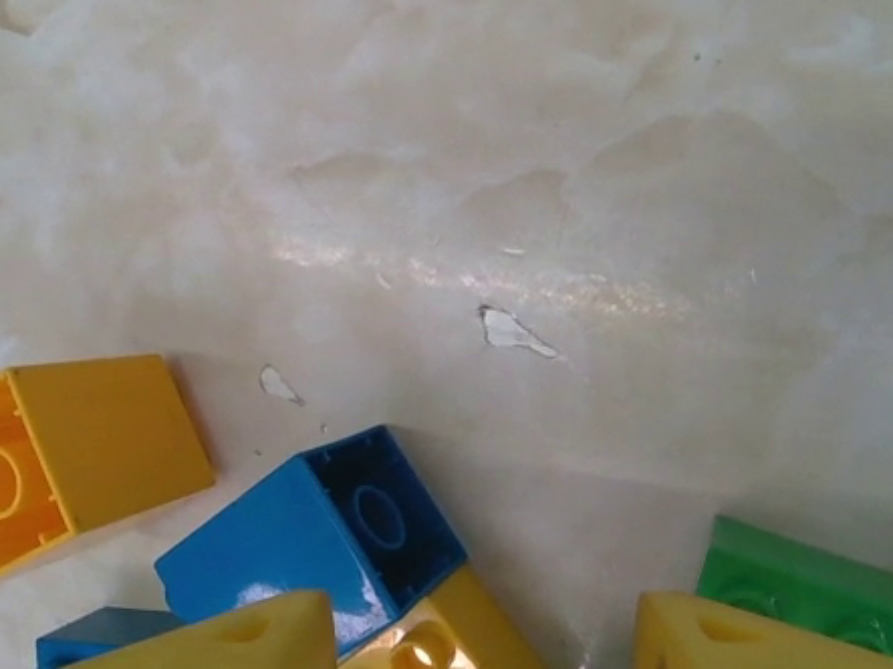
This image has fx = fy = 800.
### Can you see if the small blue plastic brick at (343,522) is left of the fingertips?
yes

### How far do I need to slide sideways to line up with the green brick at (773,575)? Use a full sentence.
Taken left-right from the claw, the green brick at (773,575) is located 4.4 cm to the right.

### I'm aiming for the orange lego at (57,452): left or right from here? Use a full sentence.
In this image, the orange lego at (57,452) sits on the gripper's left.

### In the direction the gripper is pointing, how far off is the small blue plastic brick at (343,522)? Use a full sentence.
The forward distance from the fingertips along the gripper's axis to the small blue plastic brick at (343,522) is 3.4 cm.

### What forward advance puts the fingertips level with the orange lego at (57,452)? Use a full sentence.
The axial distance from the jaws to the orange lego at (57,452) is 4.6 cm.

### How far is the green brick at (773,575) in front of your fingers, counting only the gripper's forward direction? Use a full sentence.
To be level with the green brick at (773,575), the gripper must still advance 2.2 cm.

